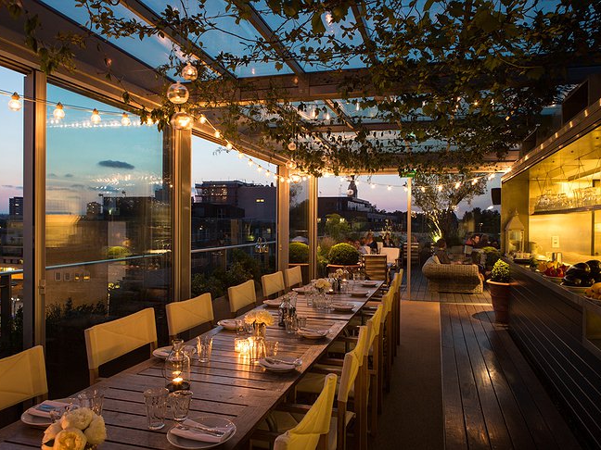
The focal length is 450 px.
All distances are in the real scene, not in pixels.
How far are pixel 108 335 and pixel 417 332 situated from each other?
16.5 ft

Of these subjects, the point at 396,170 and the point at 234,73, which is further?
the point at 396,170

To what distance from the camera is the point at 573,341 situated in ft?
12.4

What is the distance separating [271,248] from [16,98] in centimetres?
646

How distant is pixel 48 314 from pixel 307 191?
7.98 metres

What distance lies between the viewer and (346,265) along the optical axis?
33.6 feet

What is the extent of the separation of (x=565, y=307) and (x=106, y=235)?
4319 mm

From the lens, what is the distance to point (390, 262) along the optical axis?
11205 millimetres

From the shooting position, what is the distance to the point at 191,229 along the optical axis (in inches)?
227

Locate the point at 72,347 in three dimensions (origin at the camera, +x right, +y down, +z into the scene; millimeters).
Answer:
(-1985, 1072, 3943)

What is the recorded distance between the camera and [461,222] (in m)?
10.5

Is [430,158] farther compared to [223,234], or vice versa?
[430,158]

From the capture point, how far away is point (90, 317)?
4155 mm

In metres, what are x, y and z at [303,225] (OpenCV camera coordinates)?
(0.08, 0.01, 10.91)

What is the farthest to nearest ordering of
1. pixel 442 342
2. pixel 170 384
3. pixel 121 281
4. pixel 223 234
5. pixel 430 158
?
pixel 430 158 > pixel 223 234 > pixel 442 342 > pixel 121 281 > pixel 170 384

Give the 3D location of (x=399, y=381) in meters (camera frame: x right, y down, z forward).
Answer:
(1.05, 1.66, 4.73)

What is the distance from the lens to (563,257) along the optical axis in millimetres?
6526

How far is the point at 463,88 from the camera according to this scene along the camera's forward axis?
3571mm

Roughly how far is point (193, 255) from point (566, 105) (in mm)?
4774

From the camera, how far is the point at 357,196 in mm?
11246

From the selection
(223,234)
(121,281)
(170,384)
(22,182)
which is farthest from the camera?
(223,234)

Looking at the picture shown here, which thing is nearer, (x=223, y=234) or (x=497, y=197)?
(x=223, y=234)

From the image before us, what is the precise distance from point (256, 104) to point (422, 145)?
4.43 m
